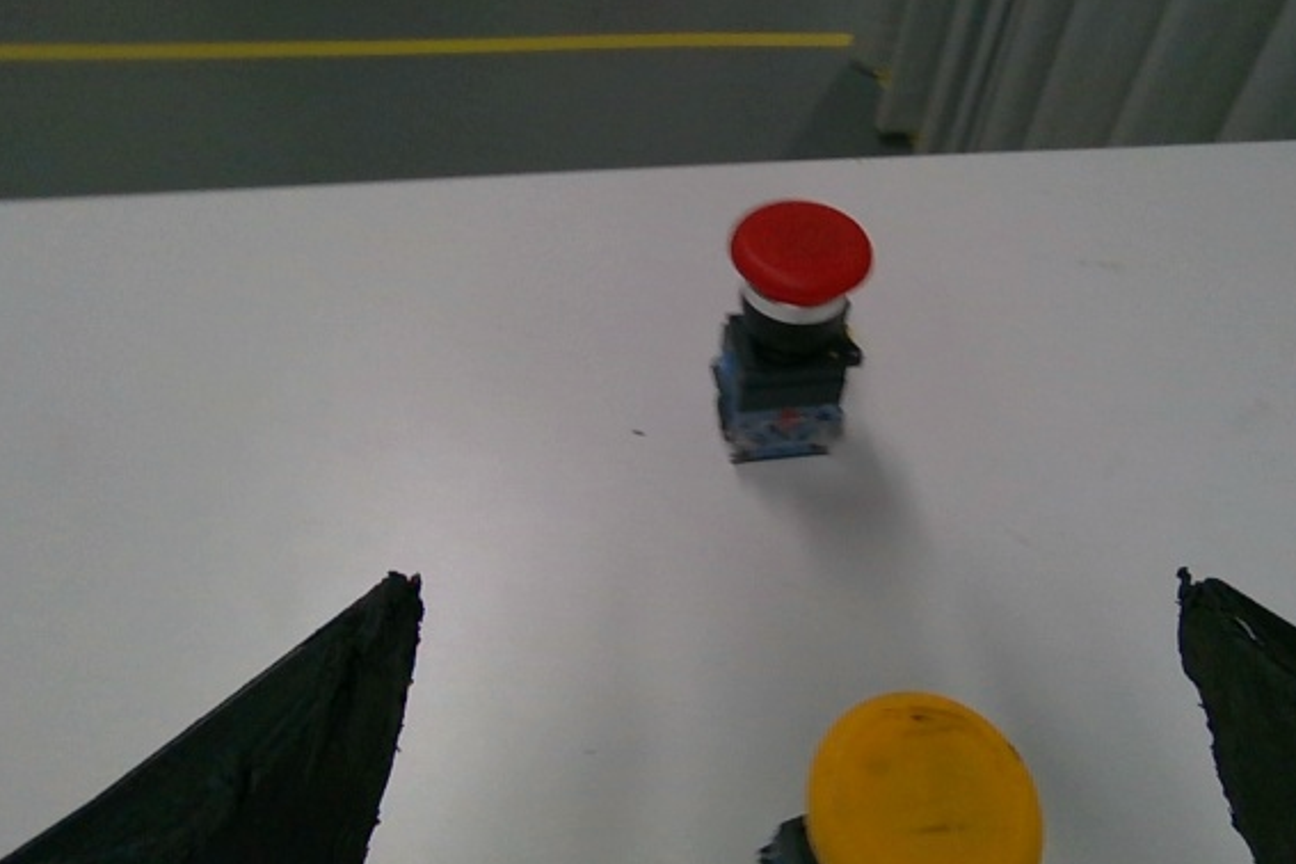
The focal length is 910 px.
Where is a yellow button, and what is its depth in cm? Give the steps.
Position in the image: (922, 808)
Edge pixels: (805, 814), (1041, 814)
Apparent size = 1041 - 805 = 236 px
Physical size: about 3.7 cm
Depth = focal length * physical size / apparent size = 910 * 3.7 / 236 = 14.3 cm
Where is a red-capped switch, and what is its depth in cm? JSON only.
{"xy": [796, 332], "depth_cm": 24.4}
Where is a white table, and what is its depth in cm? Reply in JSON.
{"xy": [318, 410], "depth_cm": 28.6}
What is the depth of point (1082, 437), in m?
0.299
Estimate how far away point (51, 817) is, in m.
0.204
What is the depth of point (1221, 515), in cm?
28.1
